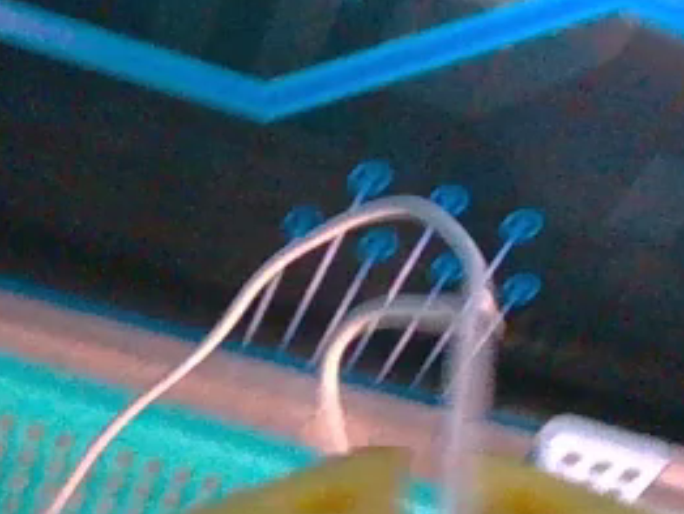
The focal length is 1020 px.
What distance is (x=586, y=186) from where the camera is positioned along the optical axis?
439 millimetres

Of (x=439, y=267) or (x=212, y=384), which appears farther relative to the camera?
(x=212, y=384)

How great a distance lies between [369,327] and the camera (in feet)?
1.669

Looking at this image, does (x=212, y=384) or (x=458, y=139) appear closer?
(x=458, y=139)

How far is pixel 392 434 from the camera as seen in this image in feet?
1.746

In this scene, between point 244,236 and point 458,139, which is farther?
point 244,236

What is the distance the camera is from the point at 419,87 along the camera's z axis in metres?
0.406

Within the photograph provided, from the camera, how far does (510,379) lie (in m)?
0.548

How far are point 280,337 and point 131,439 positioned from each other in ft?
0.568

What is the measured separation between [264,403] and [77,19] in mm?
217

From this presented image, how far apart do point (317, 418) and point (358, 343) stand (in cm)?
4.3

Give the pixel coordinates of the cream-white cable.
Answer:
(411, 212)

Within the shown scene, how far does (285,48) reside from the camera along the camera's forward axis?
15.62 inches

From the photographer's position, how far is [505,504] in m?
0.080

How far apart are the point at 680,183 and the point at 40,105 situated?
10.84 inches

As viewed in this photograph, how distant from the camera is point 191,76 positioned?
0.412 m

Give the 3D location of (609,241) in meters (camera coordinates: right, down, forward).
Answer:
(0.123, -0.007, 0.463)

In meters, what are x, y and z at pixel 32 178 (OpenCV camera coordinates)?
(-0.138, -0.036, 0.465)
